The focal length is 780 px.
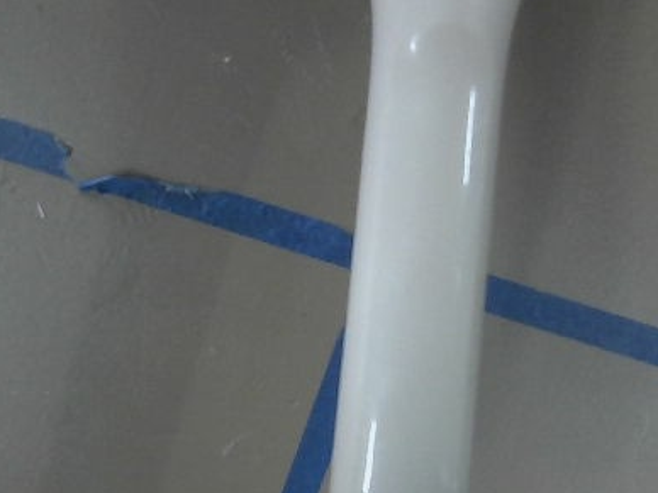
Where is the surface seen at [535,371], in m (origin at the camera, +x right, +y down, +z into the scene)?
(0.056, 0.034, 0.211)

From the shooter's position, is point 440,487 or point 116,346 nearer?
point 440,487

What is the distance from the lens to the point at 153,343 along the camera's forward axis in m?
0.209

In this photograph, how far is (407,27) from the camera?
5.40 inches

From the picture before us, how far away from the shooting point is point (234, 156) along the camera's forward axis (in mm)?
197

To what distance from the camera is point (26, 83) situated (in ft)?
0.632

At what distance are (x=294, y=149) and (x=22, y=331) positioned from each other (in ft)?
0.287

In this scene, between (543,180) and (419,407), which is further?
(543,180)

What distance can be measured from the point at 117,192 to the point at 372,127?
0.086m

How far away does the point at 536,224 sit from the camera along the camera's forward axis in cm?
20.2

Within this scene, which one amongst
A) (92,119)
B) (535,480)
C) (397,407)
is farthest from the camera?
(535,480)

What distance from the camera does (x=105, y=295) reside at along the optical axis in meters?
0.205

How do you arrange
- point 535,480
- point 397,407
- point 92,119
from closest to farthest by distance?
1. point 397,407
2. point 92,119
3. point 535,480

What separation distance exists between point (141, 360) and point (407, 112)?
11.2 cm

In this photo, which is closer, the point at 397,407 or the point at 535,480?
the point at 397,407

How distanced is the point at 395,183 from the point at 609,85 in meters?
0.087

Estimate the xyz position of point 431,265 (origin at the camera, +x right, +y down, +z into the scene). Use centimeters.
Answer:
(1.7, 0.3, 13.1)

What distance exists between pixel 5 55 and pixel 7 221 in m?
0.041

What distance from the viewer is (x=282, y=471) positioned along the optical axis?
0.715ft

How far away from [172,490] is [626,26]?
170mm

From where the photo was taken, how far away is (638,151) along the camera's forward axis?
19.7 cm

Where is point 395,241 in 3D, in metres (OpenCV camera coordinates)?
(0.011, -0.001, 0.132)

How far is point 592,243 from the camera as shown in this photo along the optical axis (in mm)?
203
